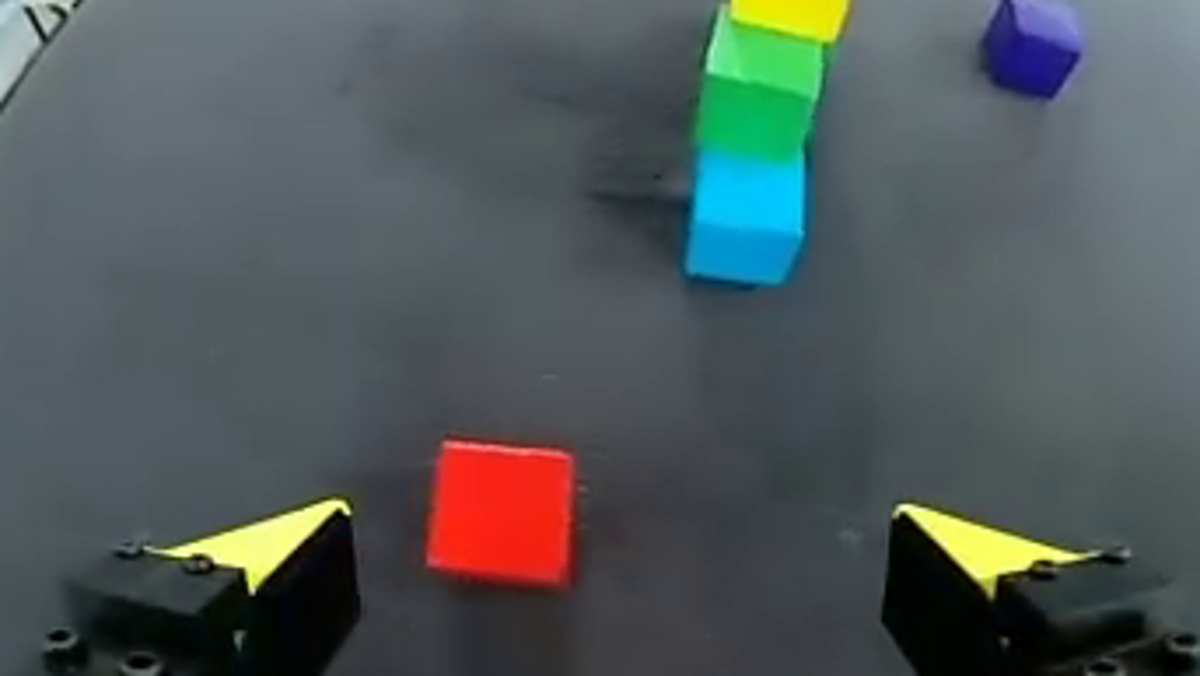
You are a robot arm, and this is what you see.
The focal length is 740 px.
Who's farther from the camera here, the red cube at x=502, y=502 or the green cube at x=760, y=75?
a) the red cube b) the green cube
b
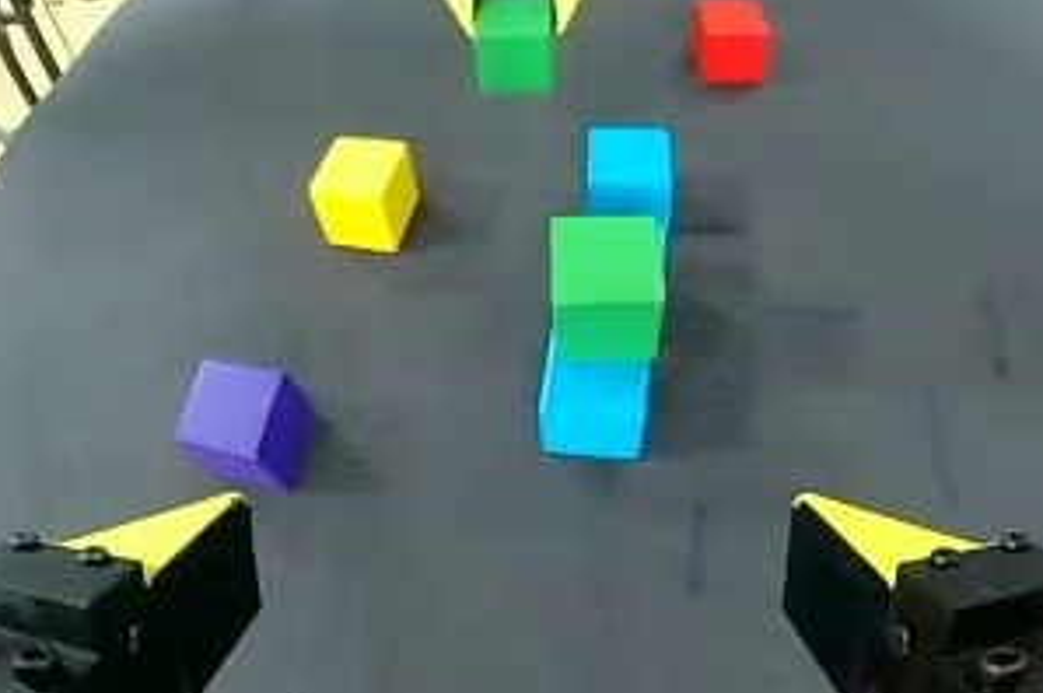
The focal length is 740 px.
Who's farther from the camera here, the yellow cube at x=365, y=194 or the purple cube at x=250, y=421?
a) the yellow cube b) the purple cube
a
